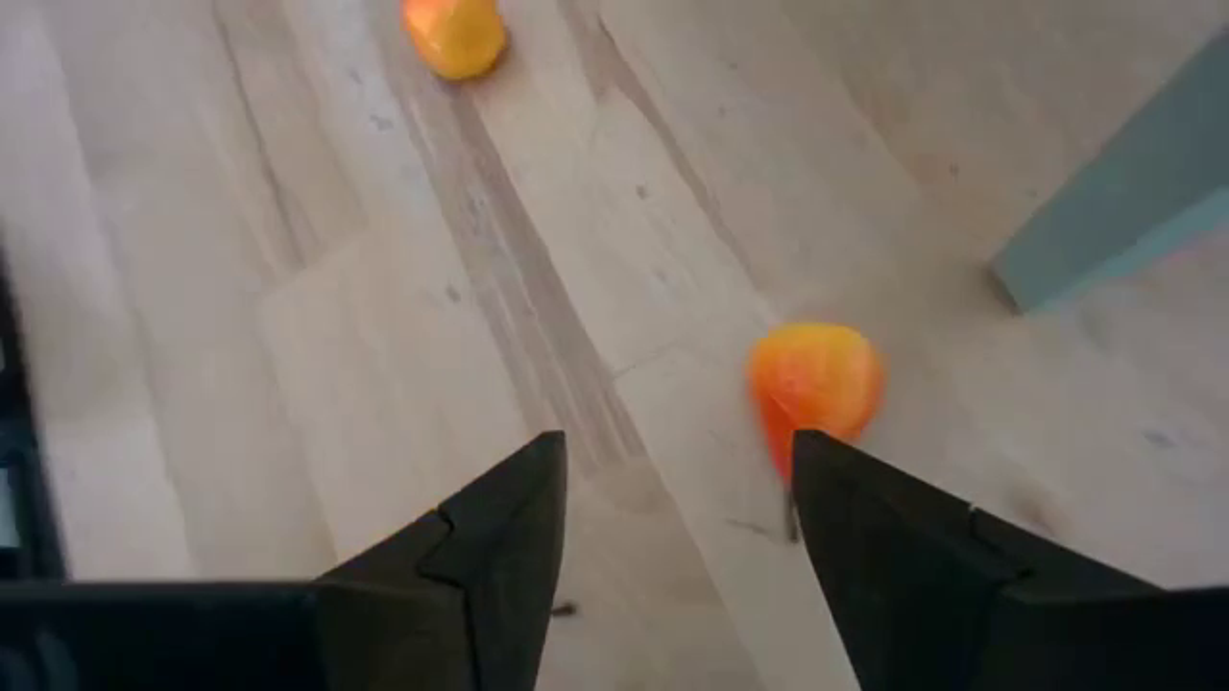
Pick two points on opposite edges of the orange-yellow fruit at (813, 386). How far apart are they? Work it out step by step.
Actual size ≈ 2.9 cm
Edge pixels: (760, 420), (872, 349)
Size in the image = √((872 − 760)² + (420 − 349)²) = 133 px
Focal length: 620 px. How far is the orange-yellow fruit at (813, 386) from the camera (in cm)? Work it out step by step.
Depth = focal length × actual size / size in the image = 620 × 2.9 / 133 = 13.5 cm
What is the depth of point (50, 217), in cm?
22.3
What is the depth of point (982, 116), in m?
0.156
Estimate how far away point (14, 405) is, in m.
0.207
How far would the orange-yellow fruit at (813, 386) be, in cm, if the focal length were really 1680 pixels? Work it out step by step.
Depth = focal length × actual size / size in the image = 1680 × 2.9 / 133 = 36.6 cm
